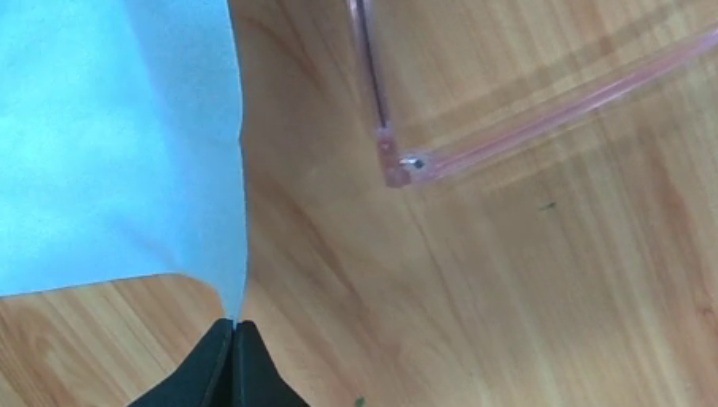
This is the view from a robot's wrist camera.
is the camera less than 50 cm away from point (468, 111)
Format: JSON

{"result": true}

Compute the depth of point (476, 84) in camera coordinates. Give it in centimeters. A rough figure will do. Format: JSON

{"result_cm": 19}

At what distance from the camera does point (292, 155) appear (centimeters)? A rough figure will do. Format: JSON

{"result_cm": 19}

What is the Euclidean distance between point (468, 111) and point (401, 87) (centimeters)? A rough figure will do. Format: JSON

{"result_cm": 2}

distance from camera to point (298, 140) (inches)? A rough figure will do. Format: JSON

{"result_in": 8}

